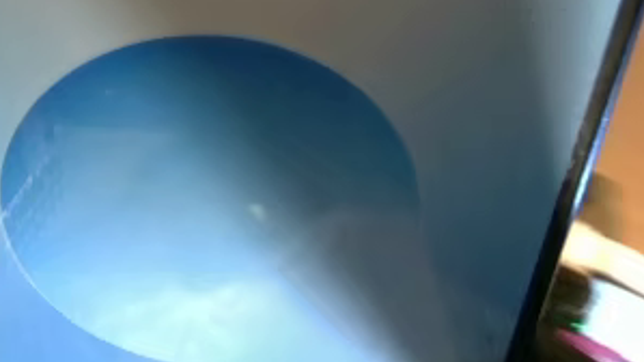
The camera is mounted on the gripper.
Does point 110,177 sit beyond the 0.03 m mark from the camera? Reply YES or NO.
YES
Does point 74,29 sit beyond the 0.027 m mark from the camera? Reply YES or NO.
YES
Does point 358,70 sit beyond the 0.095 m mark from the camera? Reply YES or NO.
NO
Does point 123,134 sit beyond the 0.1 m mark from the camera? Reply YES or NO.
NO
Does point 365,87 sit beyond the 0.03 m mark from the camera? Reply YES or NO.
YES
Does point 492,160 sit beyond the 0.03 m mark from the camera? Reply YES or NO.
YES
